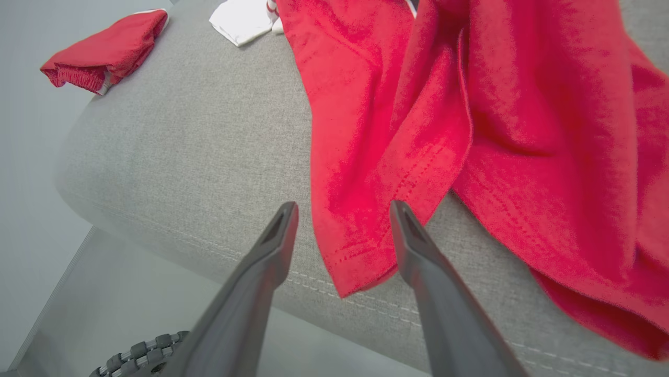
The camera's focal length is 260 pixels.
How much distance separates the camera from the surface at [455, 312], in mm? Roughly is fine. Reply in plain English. Somewhere near 65 millimetres.
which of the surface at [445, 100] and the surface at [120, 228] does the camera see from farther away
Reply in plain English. the surface at [120, 228]
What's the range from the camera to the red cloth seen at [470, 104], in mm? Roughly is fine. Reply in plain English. 118 millimetres from the camera.
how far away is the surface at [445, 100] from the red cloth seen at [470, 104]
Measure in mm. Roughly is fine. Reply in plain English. approx 12 millimetres
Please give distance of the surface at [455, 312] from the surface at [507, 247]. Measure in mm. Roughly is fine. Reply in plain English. Somewhere around 62 millimetres.
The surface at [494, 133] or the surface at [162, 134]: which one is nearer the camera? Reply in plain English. The surface at [494, 133], I think.
